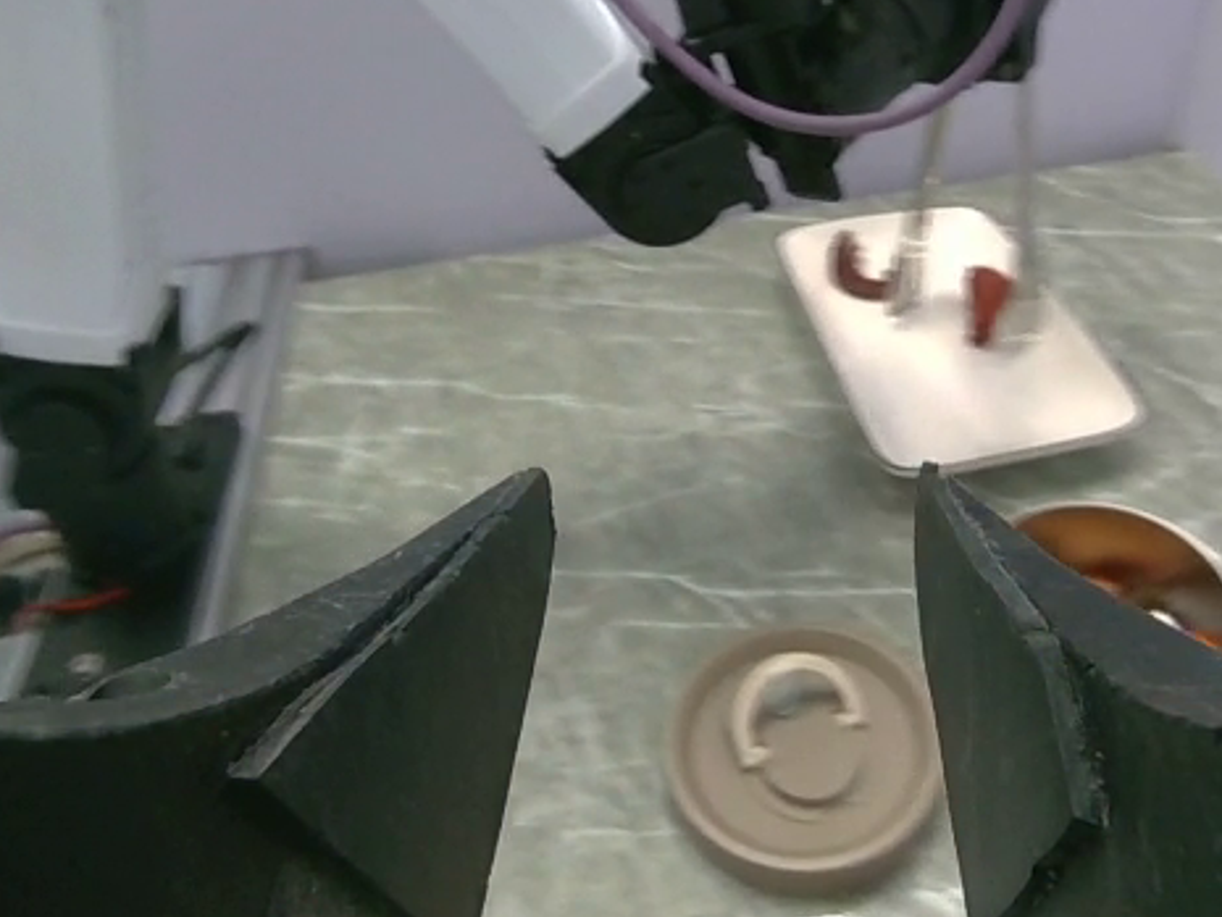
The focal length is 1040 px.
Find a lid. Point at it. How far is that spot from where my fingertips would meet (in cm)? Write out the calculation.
Where the fingertips would meet: at (725, 495), depth ≈ 14.9 cm
Lid: at (805, 773), depth ≈ 41.0 cm
Forward = object depth − fingertip depth = 41.0 − 14.9 = 26.1 cm
Right of the fingertips ≈ 2.2 cm
Down from the fingertips ≈ 14.4 cm
Distance = √(forward² + right² + down²) = √(26.1² + 2.2² + 14.4²) = 29.9 cm
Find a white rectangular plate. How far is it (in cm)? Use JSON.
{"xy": [939, 400], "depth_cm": 59.6}
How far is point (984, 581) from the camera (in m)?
0.099
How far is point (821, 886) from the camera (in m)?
0.383
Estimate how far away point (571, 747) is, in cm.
44.2
